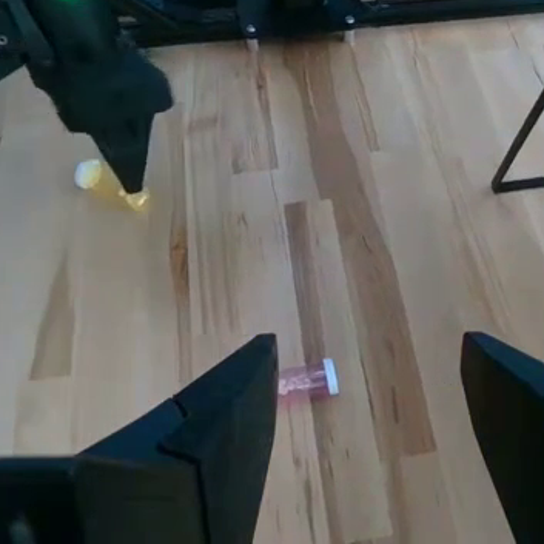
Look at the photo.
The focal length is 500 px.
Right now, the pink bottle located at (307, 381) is 283 millimeters from the gripper tips.
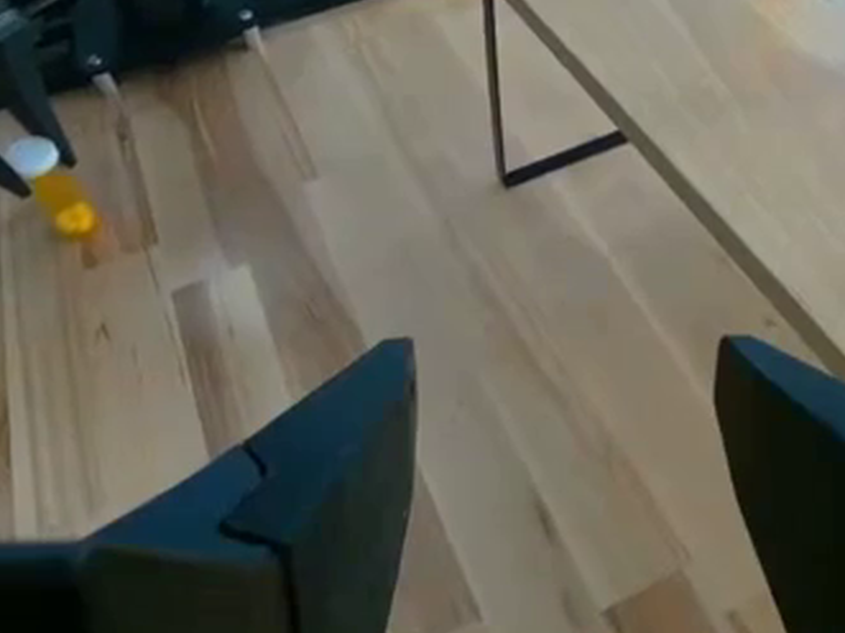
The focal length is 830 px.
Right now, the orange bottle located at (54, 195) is 445 millimeters from the gripper tips.
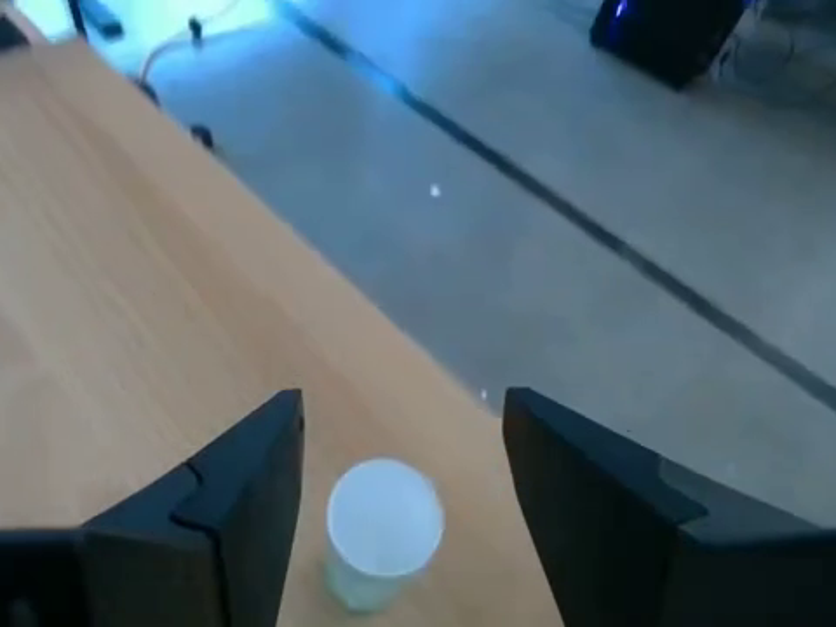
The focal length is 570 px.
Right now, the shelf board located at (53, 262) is 189 millimeters from the gripper tips.
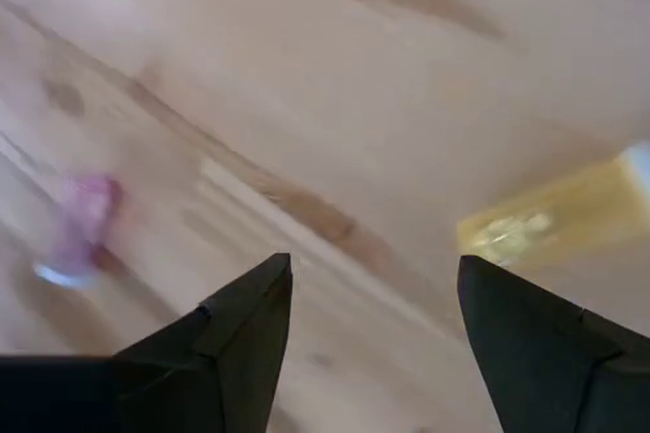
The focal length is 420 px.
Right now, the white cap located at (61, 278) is 253 millimeters from the gripper tips.
